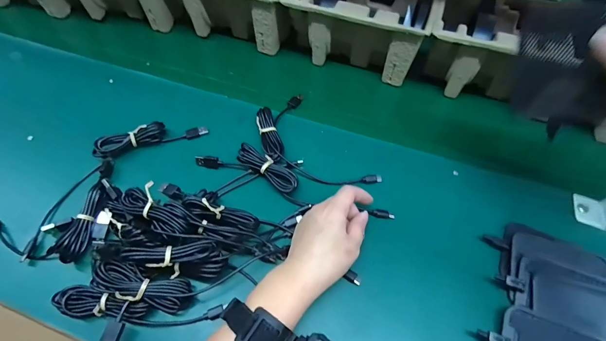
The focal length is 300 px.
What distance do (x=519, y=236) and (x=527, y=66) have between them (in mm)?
259

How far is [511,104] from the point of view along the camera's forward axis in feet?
1.581

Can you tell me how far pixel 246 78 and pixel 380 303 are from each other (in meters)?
0.449

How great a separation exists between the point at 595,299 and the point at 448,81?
331 millimetres

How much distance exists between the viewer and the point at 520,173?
1.418ft

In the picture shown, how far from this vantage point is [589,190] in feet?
1.292

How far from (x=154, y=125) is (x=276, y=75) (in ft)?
0.784

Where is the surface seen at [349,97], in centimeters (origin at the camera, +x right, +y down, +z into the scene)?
(8.1, -12.6, 52.7)

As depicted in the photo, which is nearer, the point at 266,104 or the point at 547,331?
the point at 547,331

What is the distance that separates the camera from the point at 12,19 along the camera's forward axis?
647mm

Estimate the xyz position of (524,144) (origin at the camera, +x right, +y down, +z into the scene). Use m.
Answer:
(0.329, -0.038, 0.453)

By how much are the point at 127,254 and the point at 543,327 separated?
410mm

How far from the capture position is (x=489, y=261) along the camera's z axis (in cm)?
34.5

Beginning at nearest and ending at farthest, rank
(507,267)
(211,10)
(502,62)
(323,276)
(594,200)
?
(323,276) < (507,267) < (594,200) < (502,62) < (211,10)

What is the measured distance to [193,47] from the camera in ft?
1.935

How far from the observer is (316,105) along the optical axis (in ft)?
1.739

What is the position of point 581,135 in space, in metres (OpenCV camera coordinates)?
(0.416, -0.052, 0.455)

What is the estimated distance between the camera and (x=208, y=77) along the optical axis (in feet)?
1.969

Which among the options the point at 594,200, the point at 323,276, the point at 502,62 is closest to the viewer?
the point at 323,276

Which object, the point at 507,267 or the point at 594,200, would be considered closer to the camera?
the point at 507,267

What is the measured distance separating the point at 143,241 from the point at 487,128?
0.494 meters

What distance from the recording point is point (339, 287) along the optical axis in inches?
12.89

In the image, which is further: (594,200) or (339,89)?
(339,89)
